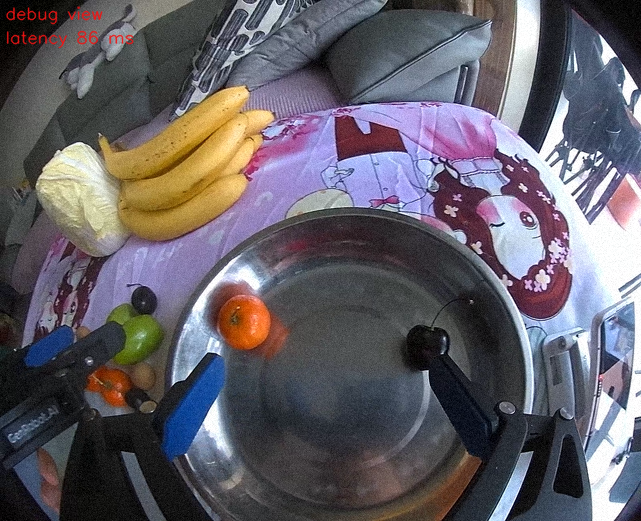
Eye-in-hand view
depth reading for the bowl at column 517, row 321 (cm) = 11
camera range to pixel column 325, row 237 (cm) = 18
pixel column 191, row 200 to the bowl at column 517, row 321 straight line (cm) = 30
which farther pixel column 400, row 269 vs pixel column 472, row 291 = pixel column 400, row 269
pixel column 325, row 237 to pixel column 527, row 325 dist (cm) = 17
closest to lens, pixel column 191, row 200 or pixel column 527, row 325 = pixel column 527, row 325
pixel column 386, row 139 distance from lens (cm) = 25
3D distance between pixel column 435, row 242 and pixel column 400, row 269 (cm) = 3
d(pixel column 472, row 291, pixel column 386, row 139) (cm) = 21
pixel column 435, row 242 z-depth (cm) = 15
